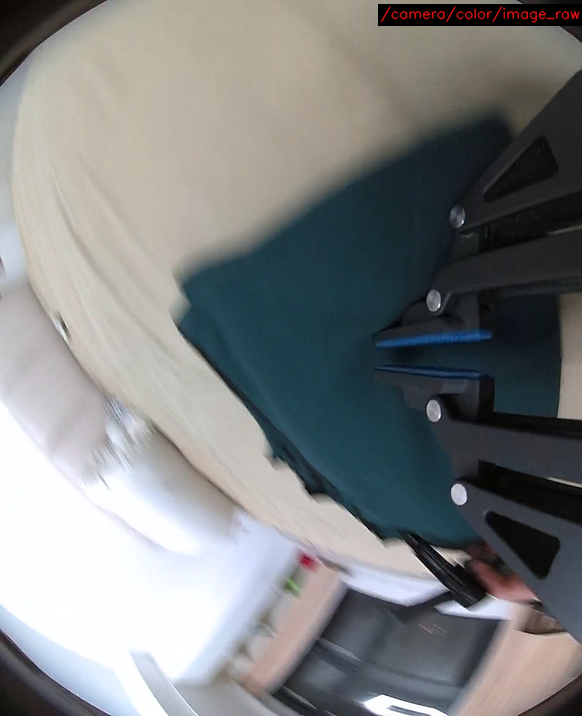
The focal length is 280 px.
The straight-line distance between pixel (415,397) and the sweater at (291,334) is 9.3 cm.
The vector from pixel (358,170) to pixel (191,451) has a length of 85.0 cm.
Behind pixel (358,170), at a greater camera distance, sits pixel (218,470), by 63.0 cm.
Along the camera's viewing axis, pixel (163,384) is 43.5 cm out.
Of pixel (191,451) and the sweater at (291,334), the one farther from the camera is pixel (191,451).
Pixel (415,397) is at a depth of 9.2 cm.
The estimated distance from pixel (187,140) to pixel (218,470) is 78.5 cm.
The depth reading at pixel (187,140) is 10.9 cm.
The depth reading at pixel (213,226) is 14.7 cm.
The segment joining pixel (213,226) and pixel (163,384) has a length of 37.2 cm.
